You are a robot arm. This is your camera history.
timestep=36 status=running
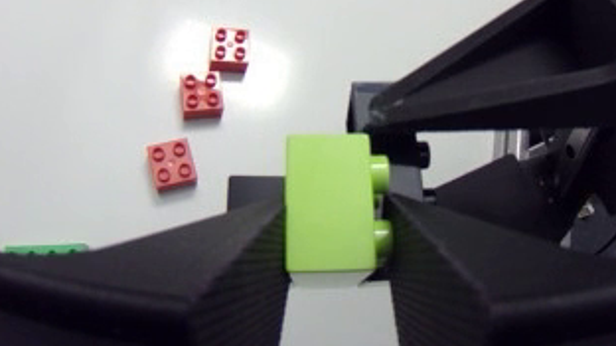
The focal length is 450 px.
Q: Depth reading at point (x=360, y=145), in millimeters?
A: 116
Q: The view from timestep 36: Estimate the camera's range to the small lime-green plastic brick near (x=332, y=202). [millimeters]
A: 108
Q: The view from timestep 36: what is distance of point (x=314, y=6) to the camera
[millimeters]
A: 400
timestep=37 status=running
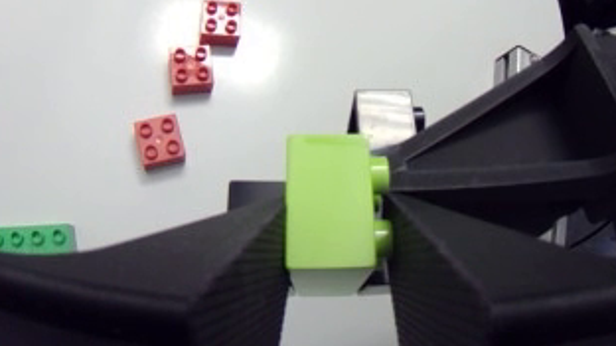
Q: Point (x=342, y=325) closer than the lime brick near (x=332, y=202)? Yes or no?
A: No.
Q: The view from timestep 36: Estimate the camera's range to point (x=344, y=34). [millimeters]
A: 402
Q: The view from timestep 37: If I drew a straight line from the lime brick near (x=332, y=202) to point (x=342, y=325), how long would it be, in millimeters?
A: 249
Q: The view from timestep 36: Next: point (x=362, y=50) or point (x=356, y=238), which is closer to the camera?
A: point (x=356, y=238)
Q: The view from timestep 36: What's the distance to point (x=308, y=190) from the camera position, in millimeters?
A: 110
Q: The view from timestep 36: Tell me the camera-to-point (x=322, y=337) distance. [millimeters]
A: 331
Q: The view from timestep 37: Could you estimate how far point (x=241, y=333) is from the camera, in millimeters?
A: 73
